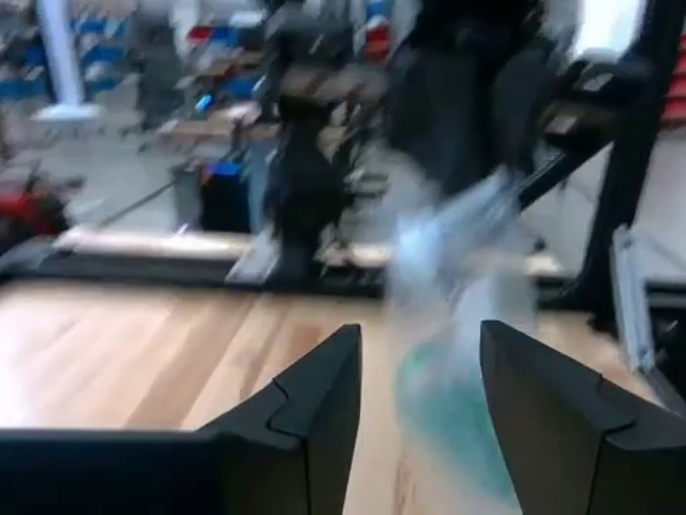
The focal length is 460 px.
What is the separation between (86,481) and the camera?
3.7 centimetres

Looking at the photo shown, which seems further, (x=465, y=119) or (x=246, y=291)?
(x=246, y=291)

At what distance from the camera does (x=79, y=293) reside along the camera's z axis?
59.7cm

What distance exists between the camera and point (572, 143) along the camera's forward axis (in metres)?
0.250

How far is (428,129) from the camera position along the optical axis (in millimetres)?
203

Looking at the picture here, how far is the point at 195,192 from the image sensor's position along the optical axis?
246.4 centimetres

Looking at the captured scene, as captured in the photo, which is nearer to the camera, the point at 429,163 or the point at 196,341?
the point at 429,163

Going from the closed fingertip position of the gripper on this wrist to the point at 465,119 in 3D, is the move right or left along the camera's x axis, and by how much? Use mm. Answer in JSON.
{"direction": "right", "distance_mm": 35}

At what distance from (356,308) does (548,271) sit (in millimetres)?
273

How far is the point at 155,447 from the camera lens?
36 millimetres

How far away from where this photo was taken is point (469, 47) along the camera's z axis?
20.9 centimetres

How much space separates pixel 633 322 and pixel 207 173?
2216 mm

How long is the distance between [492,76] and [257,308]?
1.363 feet

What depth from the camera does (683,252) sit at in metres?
2.727

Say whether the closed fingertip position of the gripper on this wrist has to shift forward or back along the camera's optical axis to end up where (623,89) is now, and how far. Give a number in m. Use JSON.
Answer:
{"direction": "forward", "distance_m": 0.109}

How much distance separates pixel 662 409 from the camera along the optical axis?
2.36 inches

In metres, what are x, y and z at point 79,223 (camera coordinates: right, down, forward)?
(-1.735, -0.221, 3.190)

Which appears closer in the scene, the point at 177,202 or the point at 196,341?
the point at 196,341

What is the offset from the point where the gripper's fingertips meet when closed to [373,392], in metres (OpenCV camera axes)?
(0.009, 0.102, 0.307)

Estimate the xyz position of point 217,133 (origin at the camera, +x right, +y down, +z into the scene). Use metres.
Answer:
(-0.594, -0.592, 2.273)

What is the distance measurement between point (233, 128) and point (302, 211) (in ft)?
6.142

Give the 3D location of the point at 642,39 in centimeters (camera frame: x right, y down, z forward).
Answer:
(28.8, -21.0, 42.1)

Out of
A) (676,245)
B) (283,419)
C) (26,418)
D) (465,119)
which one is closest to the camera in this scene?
(283,419)

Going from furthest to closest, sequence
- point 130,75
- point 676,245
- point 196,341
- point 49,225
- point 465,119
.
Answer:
point 130,75 → point 676,245 → point 49,225 → point 196,341 → point 465,119

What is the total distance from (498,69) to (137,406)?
378 mm

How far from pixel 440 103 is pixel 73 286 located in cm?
57.5

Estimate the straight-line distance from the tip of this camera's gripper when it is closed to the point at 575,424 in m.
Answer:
0.048
